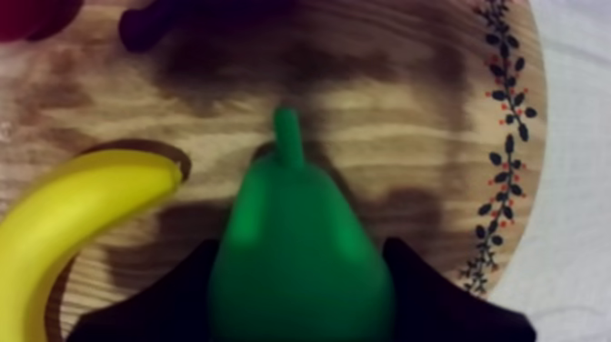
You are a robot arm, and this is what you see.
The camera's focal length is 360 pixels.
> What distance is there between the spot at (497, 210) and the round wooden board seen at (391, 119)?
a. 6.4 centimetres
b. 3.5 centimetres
a
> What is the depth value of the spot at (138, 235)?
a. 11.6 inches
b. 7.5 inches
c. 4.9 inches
c
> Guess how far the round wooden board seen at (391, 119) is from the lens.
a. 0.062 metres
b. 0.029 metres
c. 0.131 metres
c
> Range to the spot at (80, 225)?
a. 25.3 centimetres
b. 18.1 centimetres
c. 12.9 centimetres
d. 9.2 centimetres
d
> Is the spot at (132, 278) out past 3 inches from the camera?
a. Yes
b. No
a
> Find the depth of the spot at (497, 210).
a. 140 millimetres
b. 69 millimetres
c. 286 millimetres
a
